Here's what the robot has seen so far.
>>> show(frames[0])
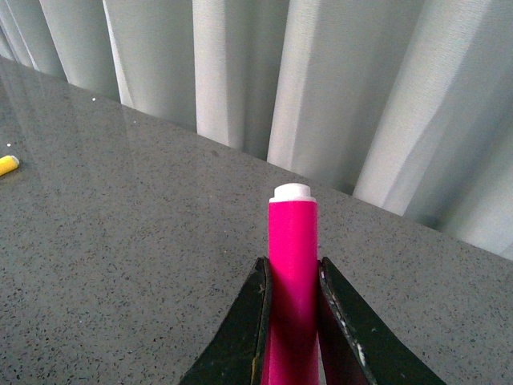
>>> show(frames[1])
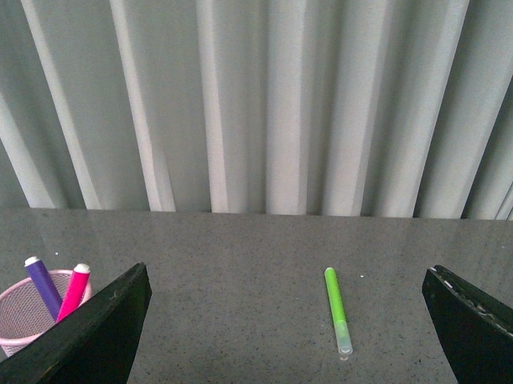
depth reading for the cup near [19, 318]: 13.1 inches
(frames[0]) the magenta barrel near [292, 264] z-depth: 3.4 inches
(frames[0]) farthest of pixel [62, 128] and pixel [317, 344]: Pixel [62, 128]
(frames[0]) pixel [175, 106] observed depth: 19.9 inches
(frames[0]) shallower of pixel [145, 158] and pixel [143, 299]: Pixel [143, 299]
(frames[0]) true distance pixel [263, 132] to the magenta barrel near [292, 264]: 15.1 inches
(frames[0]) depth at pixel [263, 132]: 17.9 inches
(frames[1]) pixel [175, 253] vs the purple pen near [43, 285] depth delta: 8.0 inches
